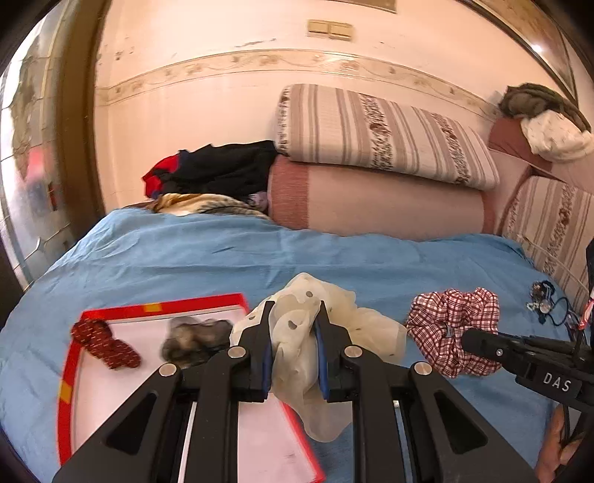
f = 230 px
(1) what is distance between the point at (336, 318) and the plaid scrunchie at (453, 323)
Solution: 10.1 centimetres
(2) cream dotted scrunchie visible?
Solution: yep
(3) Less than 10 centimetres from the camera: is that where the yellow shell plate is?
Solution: I can't answer that: there isn't a yellow shell plate in the photo.
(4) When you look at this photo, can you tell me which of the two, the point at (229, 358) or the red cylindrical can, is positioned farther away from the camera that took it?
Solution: I can't spot any red cylindrical can.
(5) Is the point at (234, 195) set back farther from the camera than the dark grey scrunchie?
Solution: yep
